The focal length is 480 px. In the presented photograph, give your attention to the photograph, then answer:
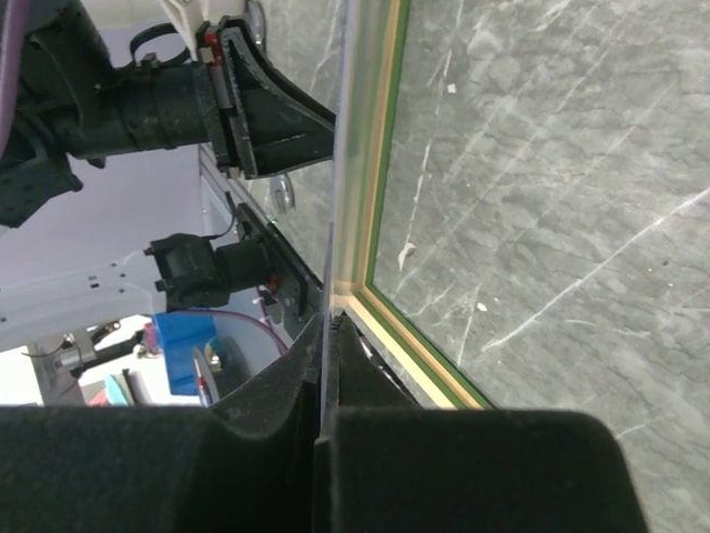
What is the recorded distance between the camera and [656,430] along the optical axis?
240mm

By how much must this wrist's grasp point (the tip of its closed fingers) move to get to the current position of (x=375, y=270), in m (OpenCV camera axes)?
(0.025, -0.014, 0.283)

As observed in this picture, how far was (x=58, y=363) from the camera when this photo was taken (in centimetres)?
100.4

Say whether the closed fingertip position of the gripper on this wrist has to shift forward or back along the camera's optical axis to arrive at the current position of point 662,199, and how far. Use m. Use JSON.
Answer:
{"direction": "forward", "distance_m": 0.062}

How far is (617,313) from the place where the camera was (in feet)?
0.795

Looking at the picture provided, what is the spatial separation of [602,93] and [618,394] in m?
0.152

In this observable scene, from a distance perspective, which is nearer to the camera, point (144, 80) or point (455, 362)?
point (144, 80)

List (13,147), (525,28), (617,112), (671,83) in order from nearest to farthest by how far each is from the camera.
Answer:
(671,83)
(617,112)
(525,28)
(13,147)

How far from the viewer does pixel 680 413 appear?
0.227 m

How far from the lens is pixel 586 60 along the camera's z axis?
0.738 feet

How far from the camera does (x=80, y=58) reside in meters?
0.286

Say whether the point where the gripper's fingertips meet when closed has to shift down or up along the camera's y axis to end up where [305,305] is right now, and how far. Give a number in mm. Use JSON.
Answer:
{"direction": "down", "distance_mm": 29}

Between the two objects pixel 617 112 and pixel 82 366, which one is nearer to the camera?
pixel 617 112

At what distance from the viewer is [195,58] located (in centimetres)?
31.4

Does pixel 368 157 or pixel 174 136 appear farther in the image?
pixel 368 157

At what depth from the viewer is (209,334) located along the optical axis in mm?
1056

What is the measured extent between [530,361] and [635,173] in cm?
13.1

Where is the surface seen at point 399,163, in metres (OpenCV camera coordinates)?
(0.034, -0.078, 0.365)

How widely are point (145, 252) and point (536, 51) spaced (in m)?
0.458

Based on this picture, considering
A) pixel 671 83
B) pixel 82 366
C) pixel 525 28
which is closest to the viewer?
pixel 671 83

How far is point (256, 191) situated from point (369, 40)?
1.133 ft

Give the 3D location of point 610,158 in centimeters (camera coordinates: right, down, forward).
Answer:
(12.1, -5.1, 22.6)

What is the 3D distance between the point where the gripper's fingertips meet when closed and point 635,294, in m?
0.165

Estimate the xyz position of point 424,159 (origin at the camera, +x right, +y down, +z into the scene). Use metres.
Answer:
(0.049, -0.075, 0.340)

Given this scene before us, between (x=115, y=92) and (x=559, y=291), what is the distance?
304mm

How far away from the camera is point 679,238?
20.9 centimetres

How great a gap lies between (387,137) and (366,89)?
0.128 ft
